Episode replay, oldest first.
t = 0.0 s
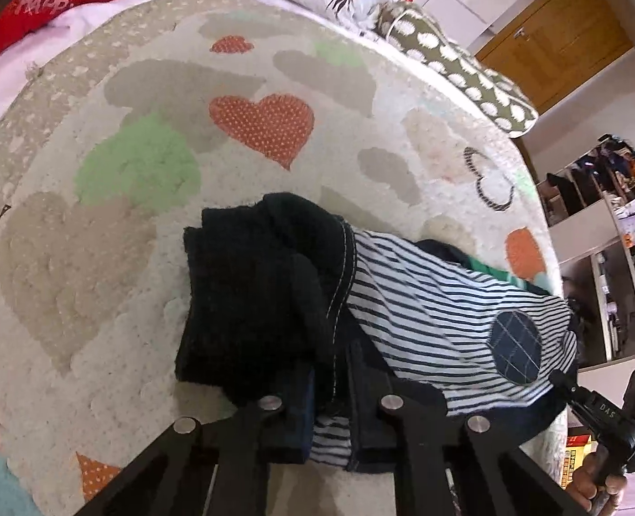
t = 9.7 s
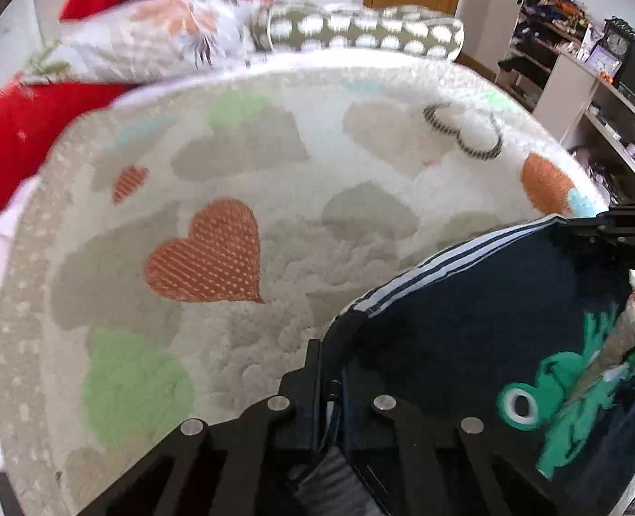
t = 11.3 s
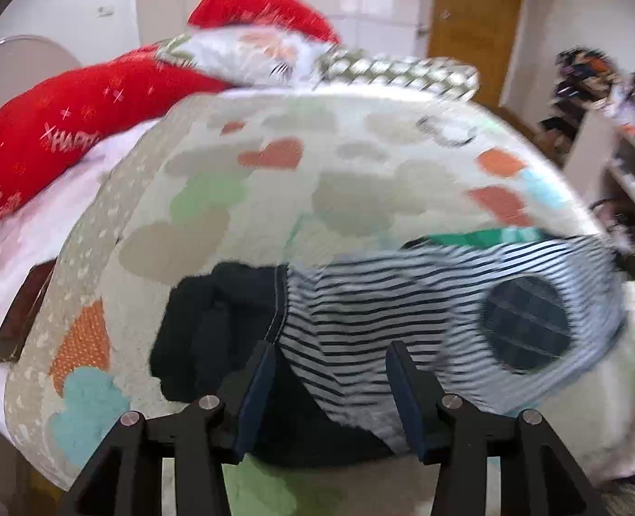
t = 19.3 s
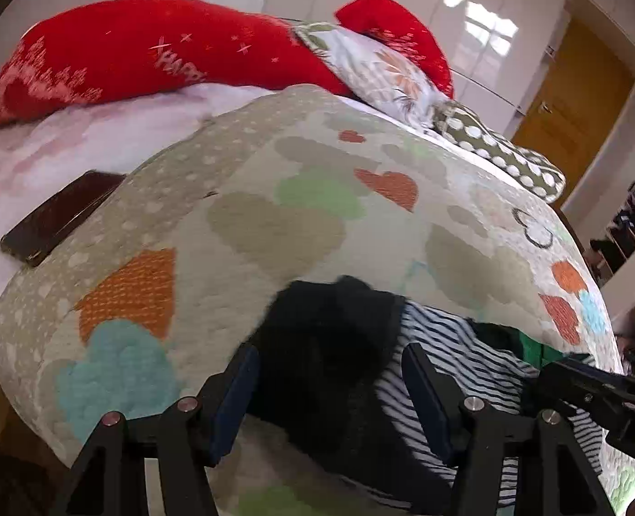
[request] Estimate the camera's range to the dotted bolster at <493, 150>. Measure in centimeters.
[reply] 58.4
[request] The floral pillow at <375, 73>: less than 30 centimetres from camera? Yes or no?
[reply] no
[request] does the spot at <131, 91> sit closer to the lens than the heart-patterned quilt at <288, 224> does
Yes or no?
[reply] no
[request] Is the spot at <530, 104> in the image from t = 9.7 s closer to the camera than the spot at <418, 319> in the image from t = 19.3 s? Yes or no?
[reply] no
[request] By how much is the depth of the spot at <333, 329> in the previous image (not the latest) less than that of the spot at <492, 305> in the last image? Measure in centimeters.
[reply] 8.3
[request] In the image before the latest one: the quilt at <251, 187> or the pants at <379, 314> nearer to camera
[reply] pants
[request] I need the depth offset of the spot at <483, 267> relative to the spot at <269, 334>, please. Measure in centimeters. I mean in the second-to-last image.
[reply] 4.4
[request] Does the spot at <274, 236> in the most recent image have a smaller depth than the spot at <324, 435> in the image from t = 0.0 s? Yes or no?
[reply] no
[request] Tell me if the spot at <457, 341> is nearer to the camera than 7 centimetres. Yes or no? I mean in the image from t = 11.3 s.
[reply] no
